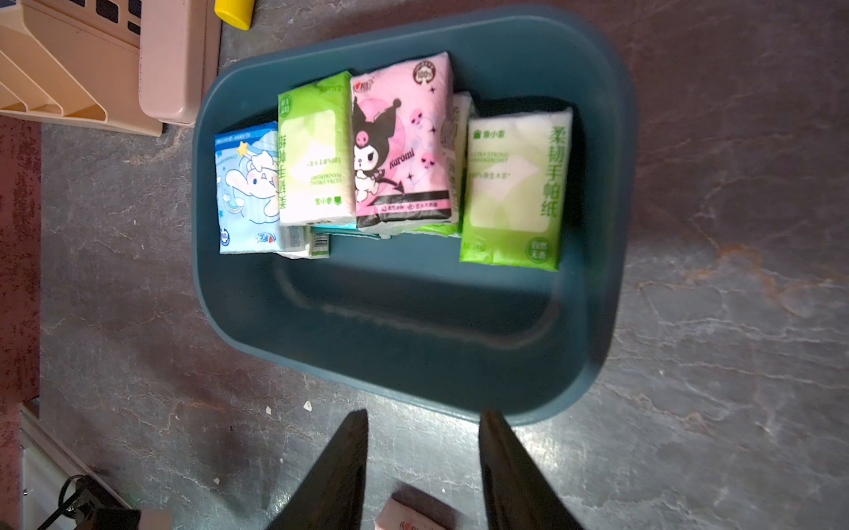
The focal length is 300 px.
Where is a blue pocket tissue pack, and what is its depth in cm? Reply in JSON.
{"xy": [246, 149], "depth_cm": 18.4}
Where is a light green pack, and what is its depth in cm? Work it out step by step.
Position in the image: (517, 144)
Edge pixels: (466, 182), (563, 190)
Size in pixels = sqrt((563 - 466)^2 + (190 - 182)^2) = 97 px
True size ≈ 4.8 cm
Distance from the camera = focal length * true size / size in pixels = 300 * 4.8 / 97 = 14.8 cm
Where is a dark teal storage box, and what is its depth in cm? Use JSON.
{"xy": [455, 337], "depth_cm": 19.6}
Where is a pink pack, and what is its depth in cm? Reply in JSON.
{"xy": [399, 96], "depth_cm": 14.4}
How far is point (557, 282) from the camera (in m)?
0.172
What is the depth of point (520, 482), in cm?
6.4
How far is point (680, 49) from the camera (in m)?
0.150
